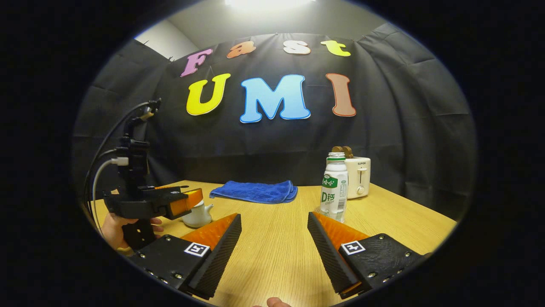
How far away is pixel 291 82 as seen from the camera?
0.597m

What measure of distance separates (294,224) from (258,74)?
79.2 centimetres

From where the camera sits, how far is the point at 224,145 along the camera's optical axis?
0.665 metres

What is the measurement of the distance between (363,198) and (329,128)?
1.280 ft

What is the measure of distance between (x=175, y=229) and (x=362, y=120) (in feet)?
3.003

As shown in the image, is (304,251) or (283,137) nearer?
(304,251)

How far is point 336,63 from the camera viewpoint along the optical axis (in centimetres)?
56.0

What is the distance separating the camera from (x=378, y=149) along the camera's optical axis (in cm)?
55.6

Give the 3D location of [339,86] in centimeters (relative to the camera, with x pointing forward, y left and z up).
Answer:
(57.2, -35.5, 42.9)

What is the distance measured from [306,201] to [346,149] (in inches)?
10.73

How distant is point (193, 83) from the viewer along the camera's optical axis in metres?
0.661

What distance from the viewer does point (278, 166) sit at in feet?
2.121

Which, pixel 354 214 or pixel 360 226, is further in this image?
pixel 354 214

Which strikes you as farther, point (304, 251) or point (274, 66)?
point (274, 66)

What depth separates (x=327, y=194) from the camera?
0.255 m

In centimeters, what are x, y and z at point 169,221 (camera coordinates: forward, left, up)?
(26.7, 31.3, -22.0)

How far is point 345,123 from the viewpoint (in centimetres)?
58.9
